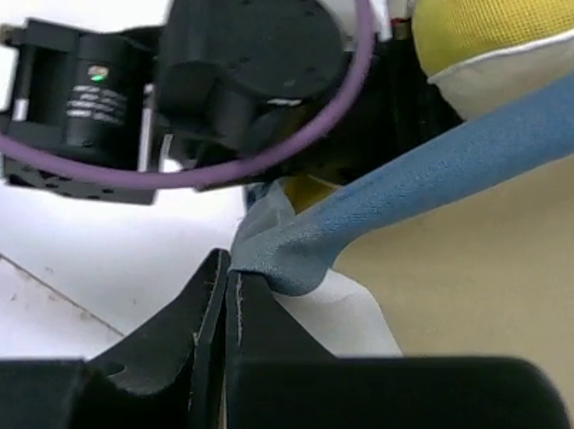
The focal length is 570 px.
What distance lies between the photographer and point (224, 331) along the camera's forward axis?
95 millimetres

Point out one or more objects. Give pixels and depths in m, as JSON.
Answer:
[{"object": "pillowcase", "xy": [479, 154], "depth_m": 0.156}]

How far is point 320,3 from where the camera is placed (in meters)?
0.225

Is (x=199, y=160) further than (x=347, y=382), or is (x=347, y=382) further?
(x=199, y=160)

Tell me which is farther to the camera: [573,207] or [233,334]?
[573,207]

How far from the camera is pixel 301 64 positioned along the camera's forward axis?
0.212 meters

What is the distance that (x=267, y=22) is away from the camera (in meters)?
0.215

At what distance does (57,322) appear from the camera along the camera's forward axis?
0.490m

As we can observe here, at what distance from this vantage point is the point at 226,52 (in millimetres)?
205

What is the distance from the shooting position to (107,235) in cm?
50.3

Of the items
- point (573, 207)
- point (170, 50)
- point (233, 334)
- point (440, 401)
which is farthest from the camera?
point (573, 207)

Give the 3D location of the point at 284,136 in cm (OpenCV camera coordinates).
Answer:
(-0.1, -3.3, 23.3)

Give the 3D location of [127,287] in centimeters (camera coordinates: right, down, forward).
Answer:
(-13.7, 6.2, 47.9)

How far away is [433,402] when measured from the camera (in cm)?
3.3

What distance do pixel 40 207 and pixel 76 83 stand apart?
12.94 inches

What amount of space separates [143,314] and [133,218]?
0.087m

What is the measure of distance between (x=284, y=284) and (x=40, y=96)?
0.582 ft

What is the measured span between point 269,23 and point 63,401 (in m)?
0.201
